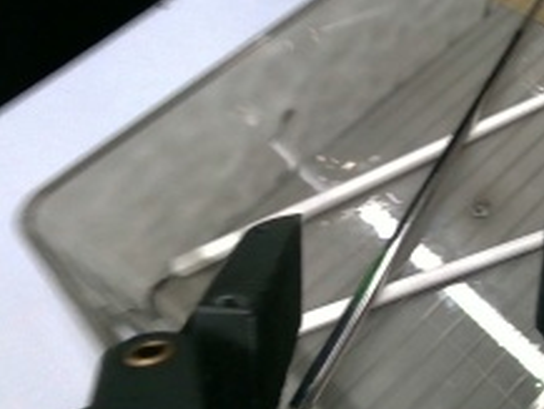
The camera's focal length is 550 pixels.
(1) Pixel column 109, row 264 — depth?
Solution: Roughly 8.4 in.
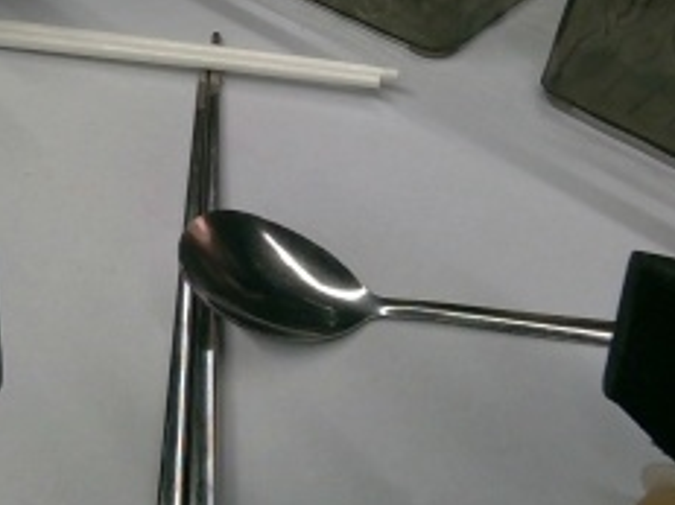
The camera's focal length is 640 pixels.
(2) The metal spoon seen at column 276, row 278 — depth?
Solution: Roughly 6.2 in.
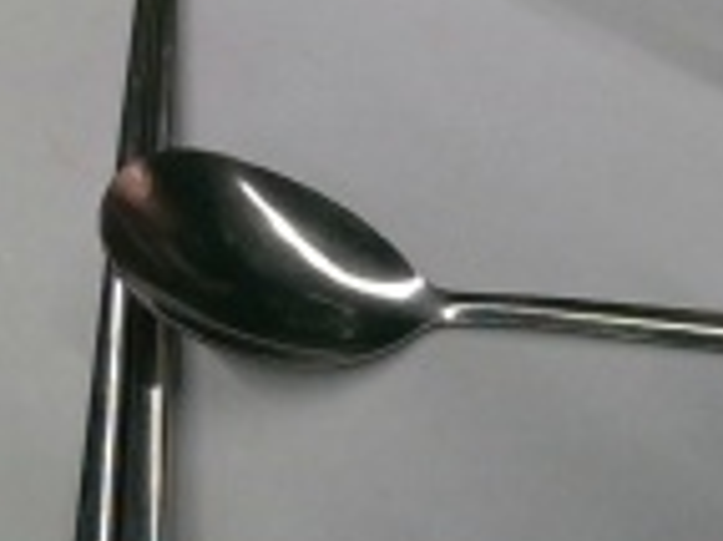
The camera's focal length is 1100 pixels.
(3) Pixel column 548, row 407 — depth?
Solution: Roughly 6.3 in.
